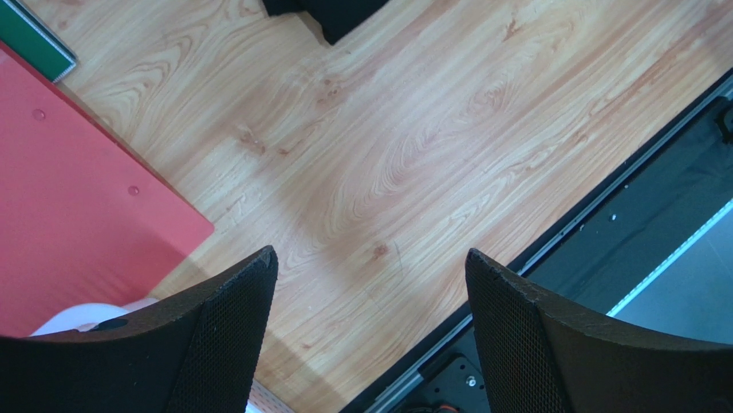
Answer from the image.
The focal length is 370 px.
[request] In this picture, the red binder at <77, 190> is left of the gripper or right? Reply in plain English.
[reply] From the hand's current position, the red binder at <77, 190> is to the left.
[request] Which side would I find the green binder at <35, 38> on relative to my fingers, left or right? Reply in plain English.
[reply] Relative to the end effector, the green binder at <35, 38> falls on the left.
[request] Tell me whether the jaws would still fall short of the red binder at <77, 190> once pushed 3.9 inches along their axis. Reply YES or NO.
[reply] YES.
